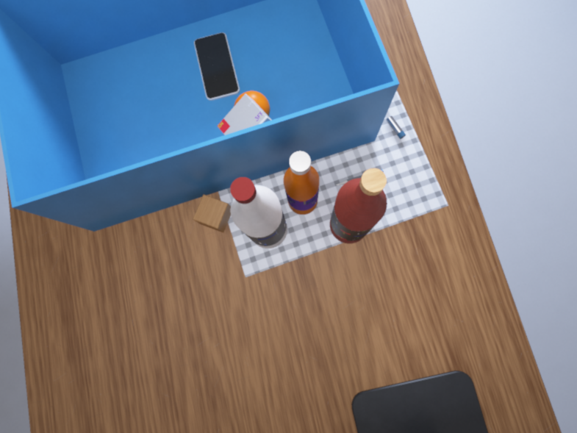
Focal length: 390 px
camera depth of pixel 97,196:
62.4cm
farther one between the battery located at 395,127 and the bottle located at 359,206:
the battery
viewer distance to the cube located at 212,213:
72.3cm
the phone located at 216,66 camera depth:
82.9cm
sensor-to-pixel 256,77 distance:
82.8cm
pixel 83,18 camera depth:
76.3cm
distance from camera to pixel 132,93:
83.6cm
